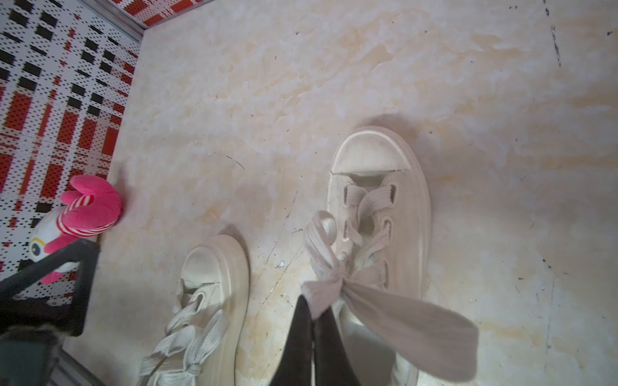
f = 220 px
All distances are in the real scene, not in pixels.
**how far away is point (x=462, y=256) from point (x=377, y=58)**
roughly 23.7 centimeters

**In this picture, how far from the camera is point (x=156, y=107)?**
roughly 47.0 centimeters

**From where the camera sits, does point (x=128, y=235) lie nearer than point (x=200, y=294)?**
nope

